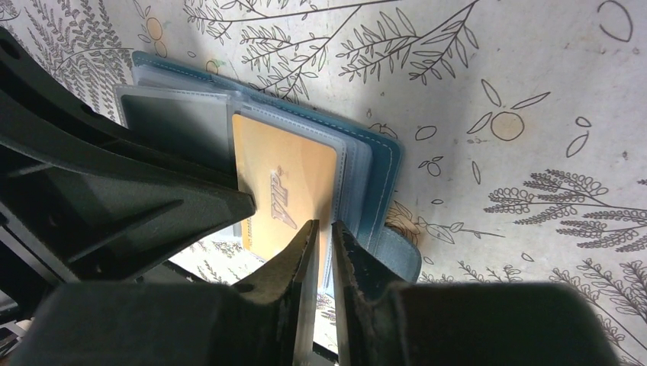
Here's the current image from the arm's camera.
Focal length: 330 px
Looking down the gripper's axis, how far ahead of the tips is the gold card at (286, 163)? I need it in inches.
0.8 inches
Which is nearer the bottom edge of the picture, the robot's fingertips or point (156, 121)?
the robot's fingertips
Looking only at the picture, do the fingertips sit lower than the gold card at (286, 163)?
yes
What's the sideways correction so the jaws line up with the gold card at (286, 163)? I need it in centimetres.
1.7 centimetres to the left
